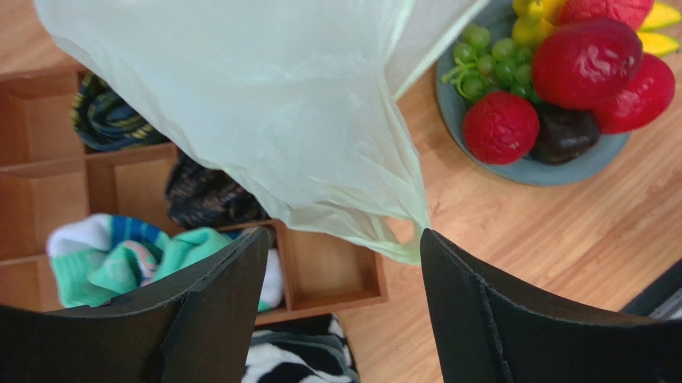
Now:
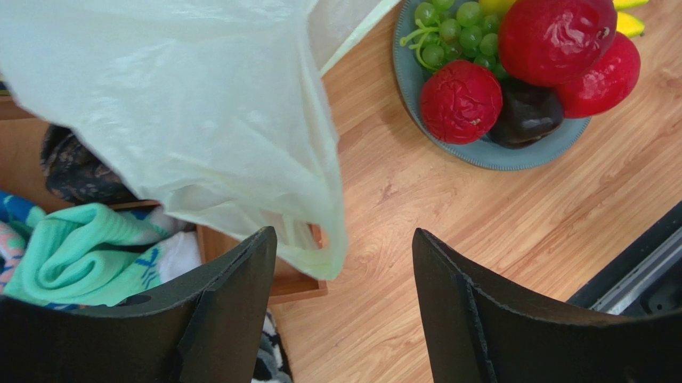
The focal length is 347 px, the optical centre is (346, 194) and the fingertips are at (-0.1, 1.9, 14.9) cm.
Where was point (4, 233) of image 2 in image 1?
[142, 251]
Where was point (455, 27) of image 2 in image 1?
[491, 62]
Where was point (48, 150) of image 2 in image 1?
[169, 188]
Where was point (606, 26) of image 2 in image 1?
[631, 56]
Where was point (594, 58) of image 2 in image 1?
[624, 81]
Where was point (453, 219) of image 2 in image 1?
[500, 233]
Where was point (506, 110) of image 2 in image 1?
[544, 133]
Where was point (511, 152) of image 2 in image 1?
[552, 169]
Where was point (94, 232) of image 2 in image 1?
[208, 250]
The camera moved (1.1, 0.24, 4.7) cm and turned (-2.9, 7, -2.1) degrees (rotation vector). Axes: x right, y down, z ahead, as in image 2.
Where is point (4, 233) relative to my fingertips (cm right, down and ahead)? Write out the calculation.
Match in image 1: (142, 251)
Lens distortion: small
Corrected for the turn = (142, 251) rotated by (2.9, -7, 2.1) degrees = (80, 228)
Shift in x = 80 - 4 = 76 px
Pixels from centre = 80 - 346 = -266 px
Depth = (focal length * move right - pixels from centre * move ahead) / shift = (347 * 1.1 - (-266) * 4.7) / 76 = (381.7 - (-1250.2)) / 76 = 1631.9 / 76 = 21.5 cm
Right of the camera: about -21.4 cm
Down from the camera: about 2.4 cm
From the fingertips = (right, down, depth) - fingertips = (-21.4, 2.4, 21.5) - (-0.1, 1.9, 14.9) = (-21.3, 0.5, 6.6) cm
Between the fingers? no
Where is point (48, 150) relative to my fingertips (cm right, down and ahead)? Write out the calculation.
Match in image 1: (169, 188)
Lens distortion: small
Corrected for the turn = (169, 188) rotated by (2.9, -7, 2.1) degrees = (112, 161)
Shift in x = 112 - 48 = 64 px
Pixels from centre = 112 - 346 = -234 px
Depth = (focal length * move right - pixels from centre * move ahead) / shift = (347 * 1.1 - (-234) * 4.7) / 64 = (381.7 - (-1099.8)) / 64 = 1481.5 / 64 = 23.1 cm
Right of the camera: about -20.1 cm
Down from the camera: about -3.0 cm
From the fingertips = (right, down, depth) - fingertips = (-20.1, -3.0, 23.1) - (-0.1, 1.9, 14.9) = (-20.0, -4.9, 8.2) cm
Between the fingers? no
